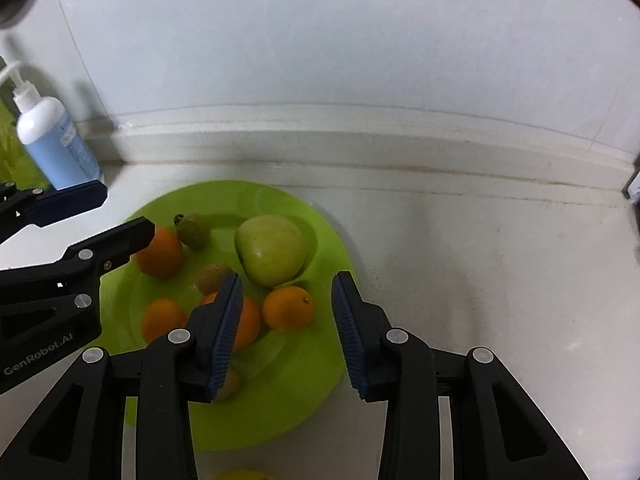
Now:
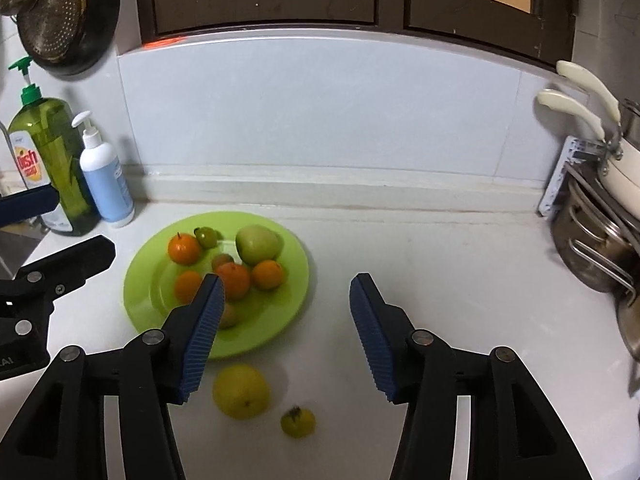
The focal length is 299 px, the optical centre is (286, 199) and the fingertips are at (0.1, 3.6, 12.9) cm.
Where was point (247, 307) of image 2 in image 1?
[258, 360]
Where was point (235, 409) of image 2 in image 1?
out of view
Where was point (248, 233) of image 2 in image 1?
[254, 238]
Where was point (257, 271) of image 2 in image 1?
[272, 304]
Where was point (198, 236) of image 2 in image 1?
[184, 230]
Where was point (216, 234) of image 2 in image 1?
[211, 223]
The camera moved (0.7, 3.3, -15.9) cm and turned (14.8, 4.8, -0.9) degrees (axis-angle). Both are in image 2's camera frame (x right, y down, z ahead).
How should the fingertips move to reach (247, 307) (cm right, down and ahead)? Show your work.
Same point in image 1: (258, 360)
Lens distortion: large, but it mostly cancels out here
Without the rotation = (258, 360) rotated by (-14.8, -4.8, 0.9) degrees = (220, 481)
Shift in y = 481 - 307 = 174 px
Pixels from centre = 481 - 199 = 282 px
Depth = (focal length * move down - pixels from centre * move ahead) / shift = (299 * 3.3 - 282 * (-15.9)) / 174 = (986.7 - (-4483.8)) / 174 = 5470.5 / 174 = 31.4 cm
Right of the camera ≈ -4.4 cm
Down from the camera ≈ 11.9 cm
From the fingertips = (right, down, depth) - fingertips = (-4.4, 11.9, 31.4) - (0.1, 3.6, 12.9) = (-4.5, 8.3, 18.5) cm
Between the fingers? no
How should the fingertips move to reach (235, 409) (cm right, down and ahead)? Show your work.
Same point in image 1: out of view, so can't triangulate
Estimated depth ≈ 19.1 cm
Right of the camera ≈ -4.0 cm
Down from the camera ≈ 16.5 cm
From the fingertips = (right, down, depth) - fingertips = (-4.0, 16.5, 19.1) - (0.1, 3.6, 12.9) = (-4.1, 12.9, 6.2) cm
Between the fingers? no
